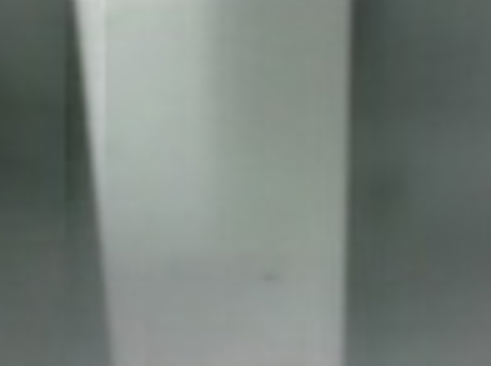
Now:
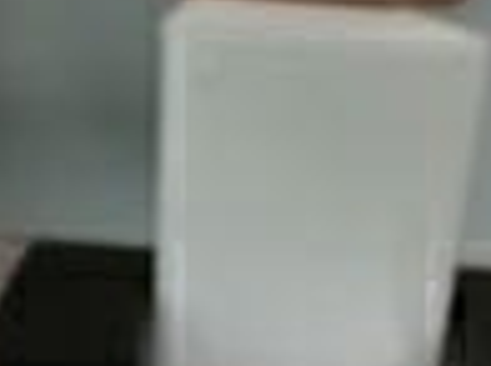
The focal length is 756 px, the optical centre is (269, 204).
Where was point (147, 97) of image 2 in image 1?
hidden
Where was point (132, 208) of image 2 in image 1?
hidden
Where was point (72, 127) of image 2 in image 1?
[88, 229]
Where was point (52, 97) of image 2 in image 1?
[66, 197]
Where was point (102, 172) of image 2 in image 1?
hidden
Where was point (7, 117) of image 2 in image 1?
[16, 219]
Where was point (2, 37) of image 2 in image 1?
[13, 133]
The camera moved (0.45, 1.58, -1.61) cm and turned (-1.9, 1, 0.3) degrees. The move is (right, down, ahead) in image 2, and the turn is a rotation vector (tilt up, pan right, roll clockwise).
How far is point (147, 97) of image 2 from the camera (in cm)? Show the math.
In image 1: hidden, so can't triangulate
Depth by eye ≈ 15.3 cm
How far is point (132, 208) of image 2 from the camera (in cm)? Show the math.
In image 1: hidden, so can't triangulate
Depth by eye ≈ 16.1 cm
